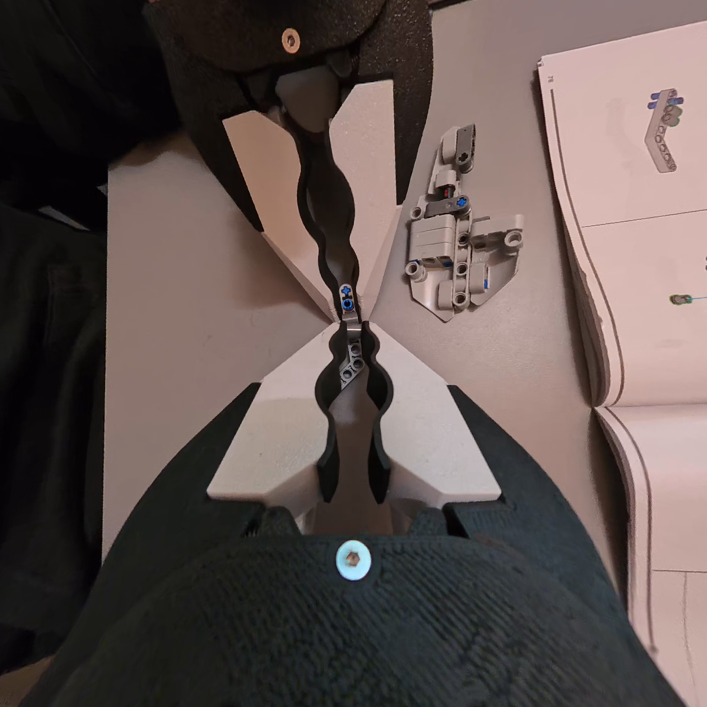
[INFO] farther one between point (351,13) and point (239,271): point (239,271)
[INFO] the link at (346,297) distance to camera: 162 mm
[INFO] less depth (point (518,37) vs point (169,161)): point (518,37)
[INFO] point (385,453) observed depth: 72 mm
